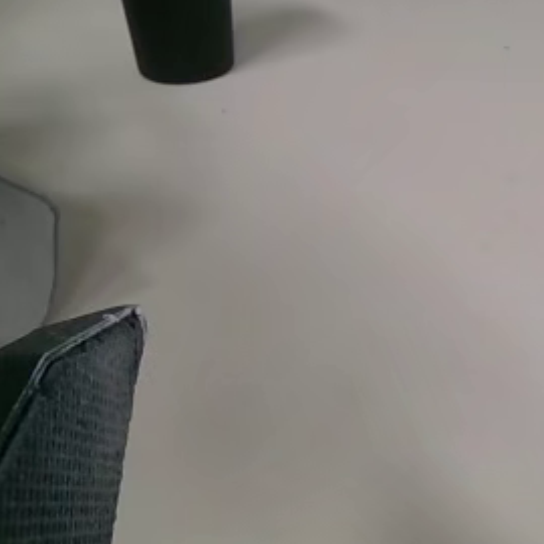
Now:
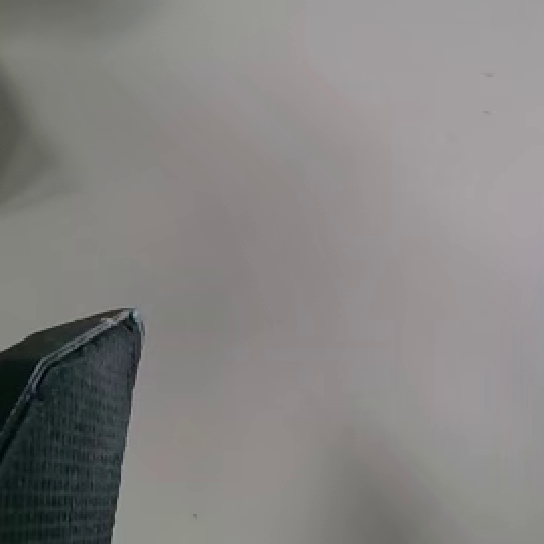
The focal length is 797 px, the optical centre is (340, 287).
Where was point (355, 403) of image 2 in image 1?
[411, 514]
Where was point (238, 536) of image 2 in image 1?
out of view
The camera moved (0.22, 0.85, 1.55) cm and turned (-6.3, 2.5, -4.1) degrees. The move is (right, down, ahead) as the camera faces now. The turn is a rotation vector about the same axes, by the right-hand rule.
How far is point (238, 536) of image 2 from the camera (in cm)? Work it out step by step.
Match in image 1: out of view, so can't triangulate
Estimated depth ≈ 17.8 cm
